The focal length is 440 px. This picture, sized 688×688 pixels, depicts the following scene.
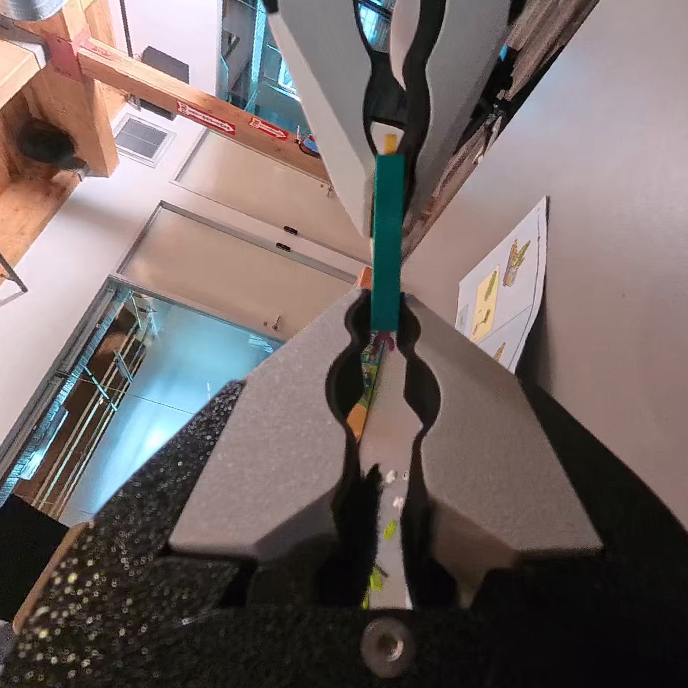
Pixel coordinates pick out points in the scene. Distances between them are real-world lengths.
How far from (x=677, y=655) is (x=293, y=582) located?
4.8 centimetres

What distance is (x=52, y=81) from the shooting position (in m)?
3.668

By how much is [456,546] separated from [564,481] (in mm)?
21

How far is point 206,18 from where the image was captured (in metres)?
4.305

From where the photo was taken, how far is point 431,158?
127 mm

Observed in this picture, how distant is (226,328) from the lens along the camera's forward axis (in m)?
4.438

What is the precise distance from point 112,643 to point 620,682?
0.058m

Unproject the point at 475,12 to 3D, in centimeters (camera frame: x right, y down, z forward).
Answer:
(3.4, -8.5, 11.0)

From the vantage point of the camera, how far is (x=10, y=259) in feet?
12.963

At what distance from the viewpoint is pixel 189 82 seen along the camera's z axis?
4914 millimetres

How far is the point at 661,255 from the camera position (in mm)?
186

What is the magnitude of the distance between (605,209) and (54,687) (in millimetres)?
285

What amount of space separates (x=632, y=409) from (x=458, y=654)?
16.5 cm

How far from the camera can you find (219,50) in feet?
15.018

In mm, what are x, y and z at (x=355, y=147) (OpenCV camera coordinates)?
(4, -55, 122)

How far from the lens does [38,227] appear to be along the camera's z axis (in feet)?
13.443

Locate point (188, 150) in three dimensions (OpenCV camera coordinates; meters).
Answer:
(-1.629, -2.086, 4.905)
